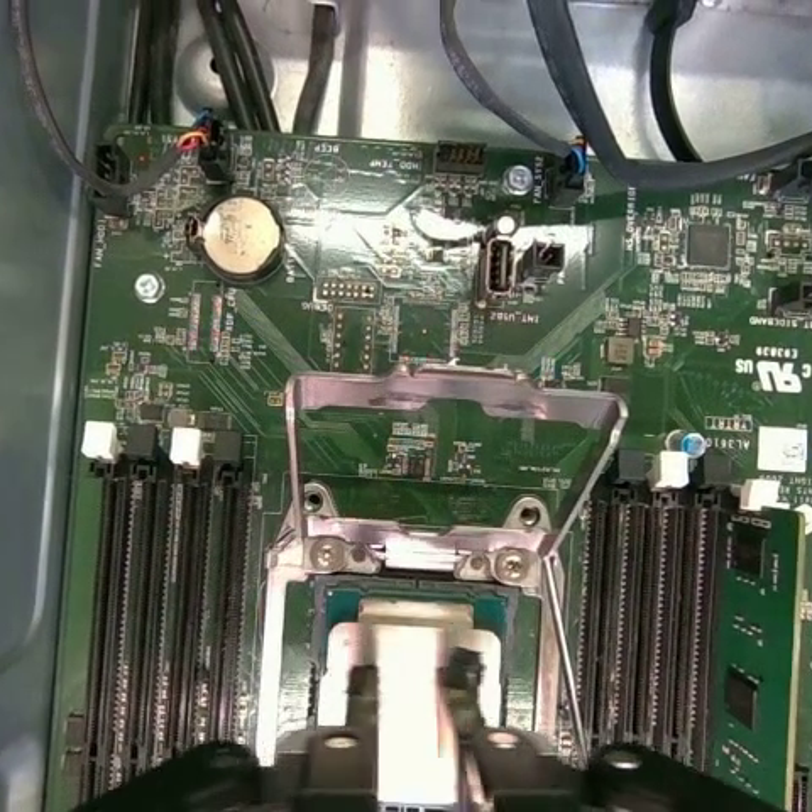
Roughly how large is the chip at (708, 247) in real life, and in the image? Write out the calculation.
Real span ≈ 1.1 cm
Edge pixels: (708, 224), (708, 266)
Apparent span = 266 − 224 = 42 px
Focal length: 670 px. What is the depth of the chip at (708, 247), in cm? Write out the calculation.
Depth = focal length × real span / apparent span = 670 × 1.1 / 42 = 17.5 cm
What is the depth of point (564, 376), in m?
0.18
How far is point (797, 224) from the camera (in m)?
0.18
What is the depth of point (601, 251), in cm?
17.7
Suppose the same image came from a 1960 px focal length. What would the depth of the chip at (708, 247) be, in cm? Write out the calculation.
Depth = focal length × real span / apparent span = 1960 × 1.1 / 42 = 51.3 cm
